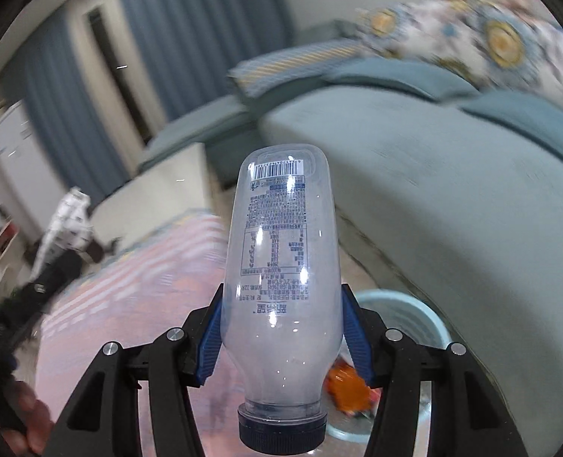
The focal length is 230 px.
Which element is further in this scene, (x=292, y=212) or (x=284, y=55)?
(x=284, y=55)

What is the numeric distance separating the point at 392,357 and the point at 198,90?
2311mm

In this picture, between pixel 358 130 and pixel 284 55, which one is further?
pixel 284 55

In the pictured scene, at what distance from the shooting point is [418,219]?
1.030 ft

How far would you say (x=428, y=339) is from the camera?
32.0cm

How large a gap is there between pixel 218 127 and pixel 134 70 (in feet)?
4.618

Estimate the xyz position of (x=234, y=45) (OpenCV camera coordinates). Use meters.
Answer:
(-0.439, -1.694, 1.614)

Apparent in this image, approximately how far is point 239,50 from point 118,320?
7.417ft

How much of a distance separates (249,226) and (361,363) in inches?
2.99

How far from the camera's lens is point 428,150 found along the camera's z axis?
14.20 inches

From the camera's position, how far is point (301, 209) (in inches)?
4.18

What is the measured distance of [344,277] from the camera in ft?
2.361

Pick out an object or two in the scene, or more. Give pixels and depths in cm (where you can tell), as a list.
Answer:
- light blue trash basket [410, 312]: 35.2 cm
- empty clear plastic bottle [281, 261]
- paper [68, 223]

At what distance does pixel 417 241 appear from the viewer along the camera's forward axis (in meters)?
0.335

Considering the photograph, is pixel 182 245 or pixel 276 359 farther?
pixel 182 245

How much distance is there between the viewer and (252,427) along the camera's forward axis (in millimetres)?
65

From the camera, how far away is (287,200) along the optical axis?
10.8 centimetres

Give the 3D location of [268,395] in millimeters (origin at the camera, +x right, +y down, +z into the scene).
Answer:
(-6, 65, 73)
